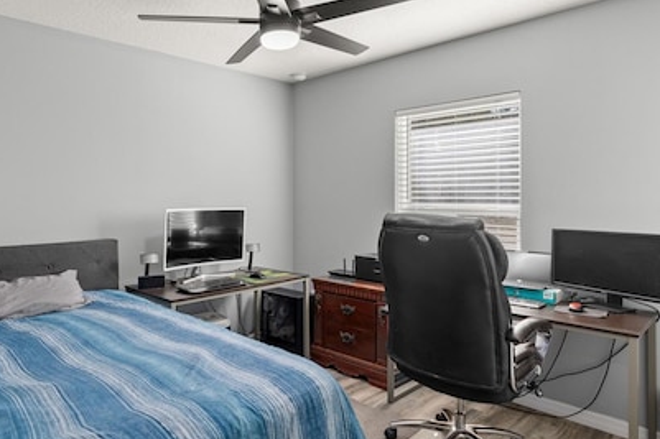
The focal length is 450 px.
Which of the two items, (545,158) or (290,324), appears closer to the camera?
(545,158)

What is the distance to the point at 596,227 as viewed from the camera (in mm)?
3138

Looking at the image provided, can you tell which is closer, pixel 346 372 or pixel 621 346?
pixel 621 346

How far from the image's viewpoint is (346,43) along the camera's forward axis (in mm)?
2590

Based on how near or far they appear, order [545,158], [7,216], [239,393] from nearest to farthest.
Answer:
[239,393] < [7,216] < [545,158]

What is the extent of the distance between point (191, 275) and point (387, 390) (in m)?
1.74

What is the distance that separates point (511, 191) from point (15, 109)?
350 cm

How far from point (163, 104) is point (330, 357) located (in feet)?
8.17

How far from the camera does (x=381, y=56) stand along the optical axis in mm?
3959

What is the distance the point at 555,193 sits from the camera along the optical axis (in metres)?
3.28

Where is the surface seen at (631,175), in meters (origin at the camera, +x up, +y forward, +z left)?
(0.28, 3.00, -1.73)

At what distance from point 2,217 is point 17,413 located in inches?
76.7

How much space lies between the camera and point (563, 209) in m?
3.25

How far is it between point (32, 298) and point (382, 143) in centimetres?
297

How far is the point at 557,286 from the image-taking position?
3.14 m

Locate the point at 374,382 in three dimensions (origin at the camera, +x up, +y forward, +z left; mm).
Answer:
(-1185, 3505, -289)

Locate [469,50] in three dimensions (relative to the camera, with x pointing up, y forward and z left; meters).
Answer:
(1.29, 3.56, -1.02)

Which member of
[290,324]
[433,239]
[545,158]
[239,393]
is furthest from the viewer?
[290,324]

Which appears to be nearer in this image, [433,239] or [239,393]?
[239,393]

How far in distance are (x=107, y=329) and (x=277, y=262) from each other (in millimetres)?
2583

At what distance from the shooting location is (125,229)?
11.0ft

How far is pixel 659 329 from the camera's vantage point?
2.93 m

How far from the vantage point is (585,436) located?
3.01 meters
